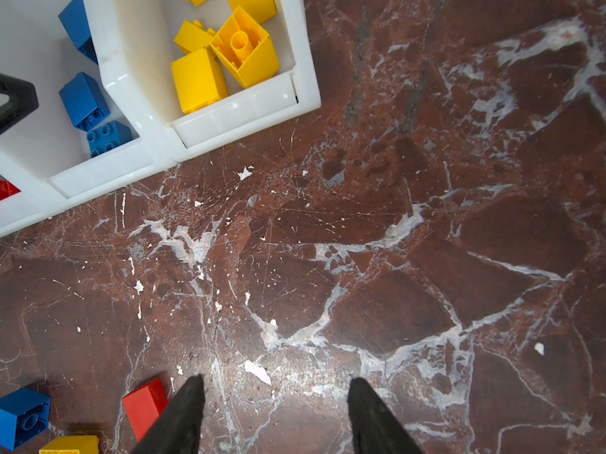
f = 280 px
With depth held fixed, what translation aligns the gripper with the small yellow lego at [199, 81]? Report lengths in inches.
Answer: left 2.1 in, up 3.5 in
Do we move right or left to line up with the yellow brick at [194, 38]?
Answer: left
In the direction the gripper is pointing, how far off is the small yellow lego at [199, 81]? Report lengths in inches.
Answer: 6.9 in
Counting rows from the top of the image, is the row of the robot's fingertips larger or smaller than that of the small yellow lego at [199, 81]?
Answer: larger
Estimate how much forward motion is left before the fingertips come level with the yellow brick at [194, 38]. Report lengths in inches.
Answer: 8.3 in
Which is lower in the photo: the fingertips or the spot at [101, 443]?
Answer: the spot at [101, 443]
